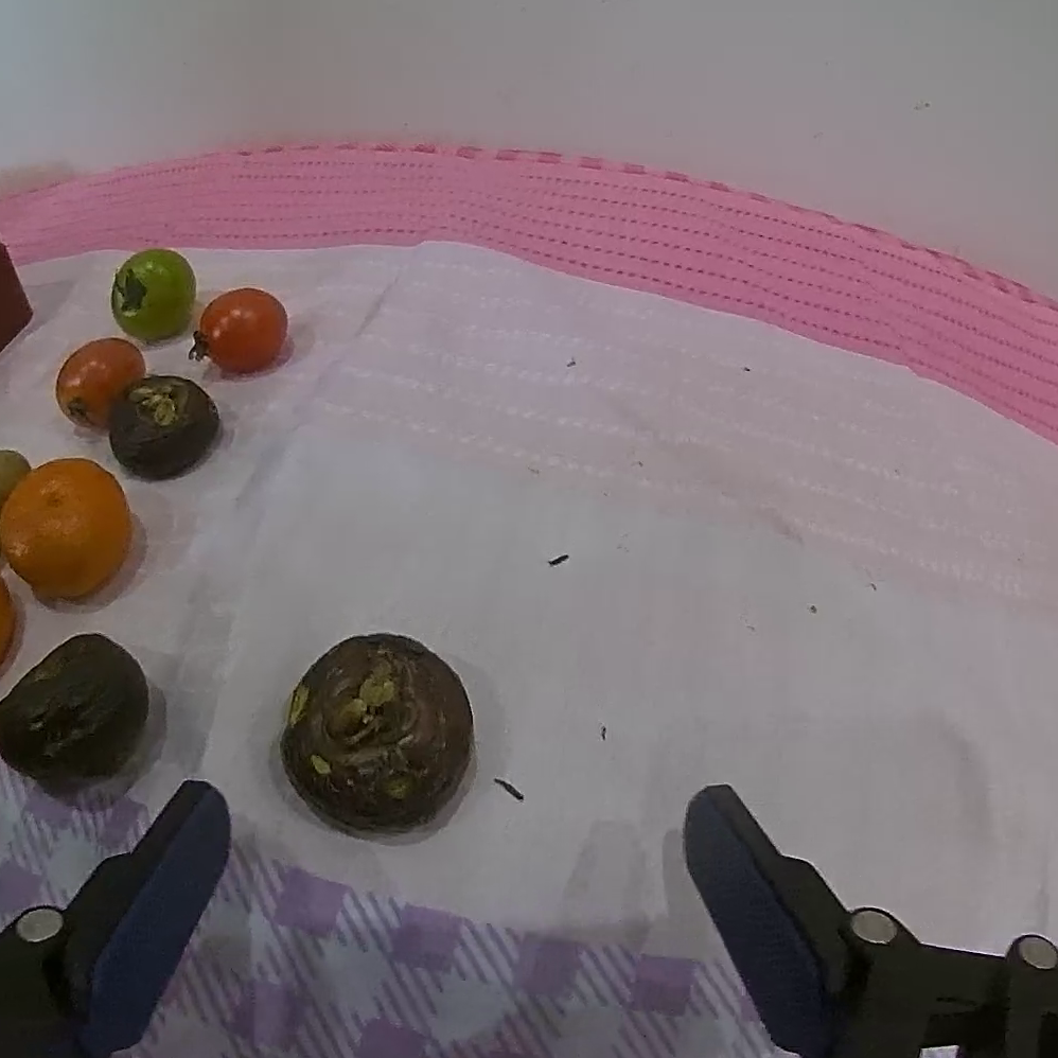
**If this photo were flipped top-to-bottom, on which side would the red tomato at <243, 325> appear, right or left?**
left

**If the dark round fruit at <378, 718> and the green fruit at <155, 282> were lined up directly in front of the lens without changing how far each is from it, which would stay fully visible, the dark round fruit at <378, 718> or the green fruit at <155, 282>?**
the dark round fruit

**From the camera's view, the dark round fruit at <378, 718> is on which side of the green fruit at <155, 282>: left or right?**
right

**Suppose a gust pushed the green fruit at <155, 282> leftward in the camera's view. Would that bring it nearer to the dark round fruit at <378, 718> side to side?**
no

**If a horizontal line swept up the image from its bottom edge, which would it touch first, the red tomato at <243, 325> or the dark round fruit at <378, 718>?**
the dark round fruit

